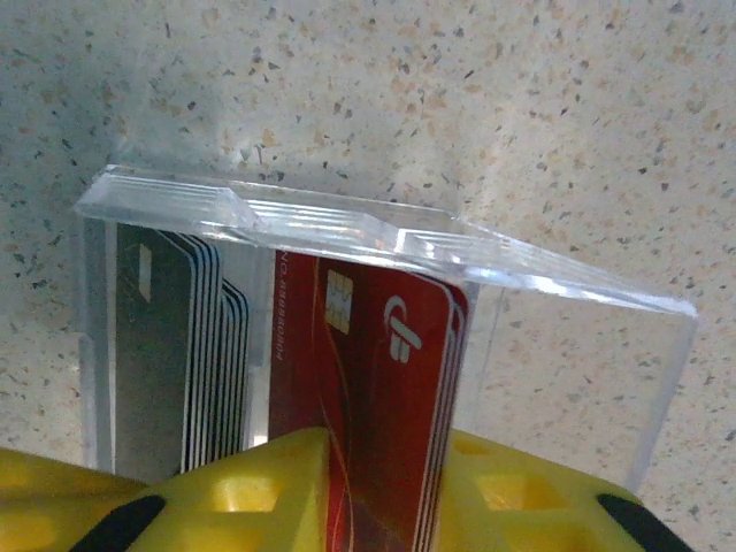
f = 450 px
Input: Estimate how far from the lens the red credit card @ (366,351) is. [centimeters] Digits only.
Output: 8.1
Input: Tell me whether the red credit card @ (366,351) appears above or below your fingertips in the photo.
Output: above
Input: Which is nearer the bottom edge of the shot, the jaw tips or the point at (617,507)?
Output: the point at (617,507)
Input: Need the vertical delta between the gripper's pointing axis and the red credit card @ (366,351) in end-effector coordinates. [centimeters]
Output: up: 2.5
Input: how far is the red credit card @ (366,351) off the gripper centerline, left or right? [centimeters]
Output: left: 0.2
